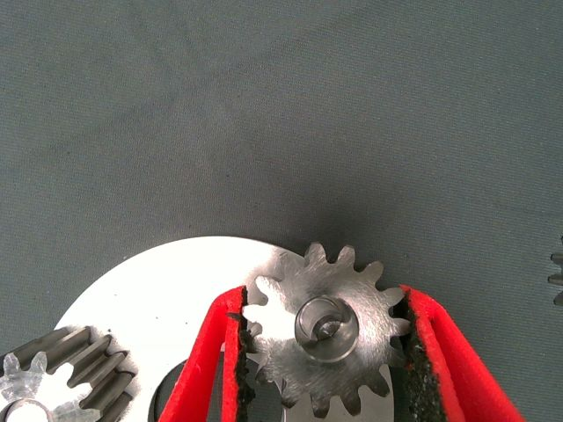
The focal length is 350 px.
<question>Determine whether the round steel plate at pixel (166, 285) or the smaller gear at pixel (325, 329) is closer to the camera.
[A] the smaller gear
[B] the round steel plate</question>
<answer>[A]</answer>
<question>Say the depth of the point at (442, 324).
[A] 56 millimetres
[B] 80 millimetres</question>
<answer>[B]</answer>
<question>Say the depth of the point at (98, 19).
[A] 69 millimetres
[B] 140 millimetres</question>
<answer>[B]</answer>
<question>Would you say the point at (460, 231) sits under 90 millimetres away from the camera?
[A] Yes
[B] No</question>
<answer>[B]</answer>
<question>For this image, determine the depth of the point at (259, 350).
[A] 172 millimetres
[B] 751 millimetres
[C] 359 millimetres
[D] 82 millimetres</question>
<answer>[D]</answer>
<question>distance from camera to the point at (456, 293)?
[A] 25 millimetres
[B] 149 millimetres
[C] 46 millimetres
[D] 83 millimetres</question>
<answer>[B]</answer>
